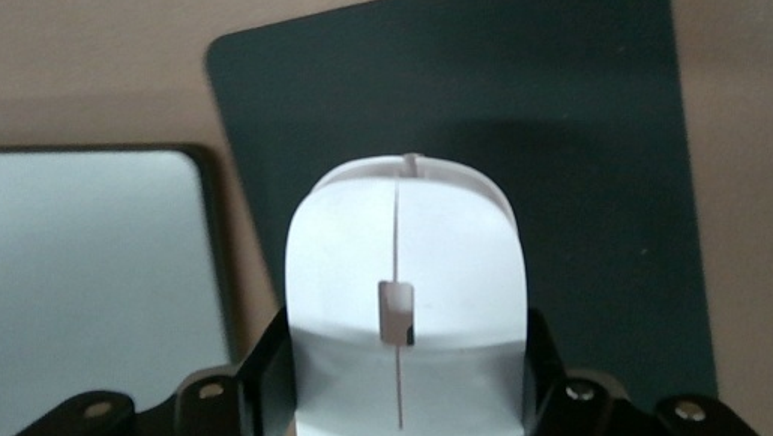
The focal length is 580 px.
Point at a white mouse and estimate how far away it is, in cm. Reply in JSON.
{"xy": [406, 290], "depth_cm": 12.7}
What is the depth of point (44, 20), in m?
0.211
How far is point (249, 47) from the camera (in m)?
0.207
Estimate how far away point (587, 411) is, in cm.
10.9
